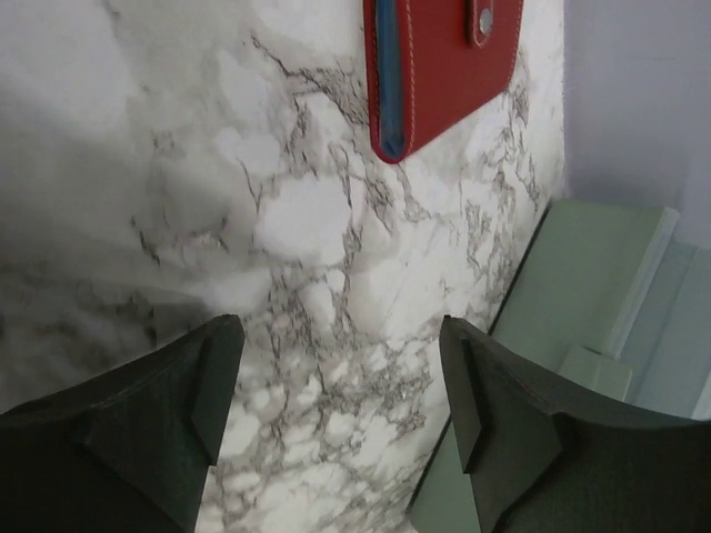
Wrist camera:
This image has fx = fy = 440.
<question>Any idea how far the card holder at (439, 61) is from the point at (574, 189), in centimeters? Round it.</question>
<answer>43</answer>
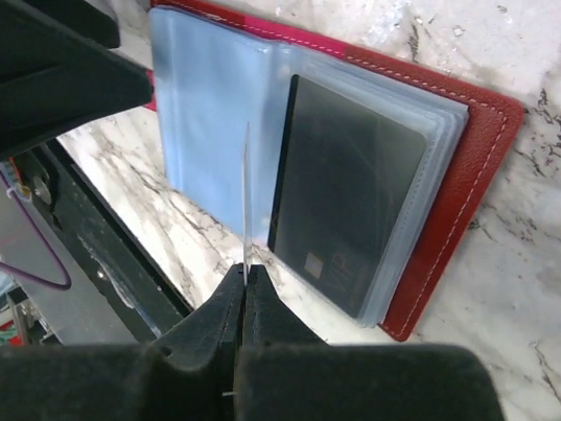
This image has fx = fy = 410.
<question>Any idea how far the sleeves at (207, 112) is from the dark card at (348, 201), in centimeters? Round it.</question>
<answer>8</answer>
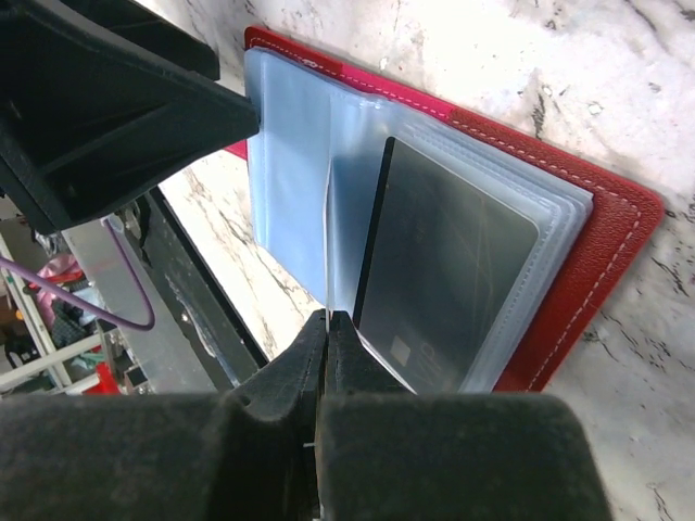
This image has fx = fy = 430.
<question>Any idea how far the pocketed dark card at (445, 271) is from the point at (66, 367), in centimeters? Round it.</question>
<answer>214</answer>
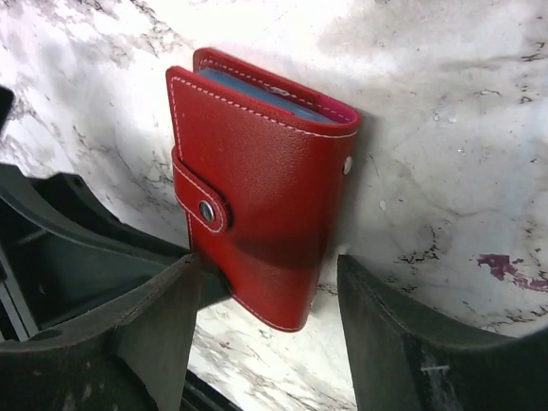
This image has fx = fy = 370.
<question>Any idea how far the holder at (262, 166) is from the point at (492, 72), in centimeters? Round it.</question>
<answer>7</answer>
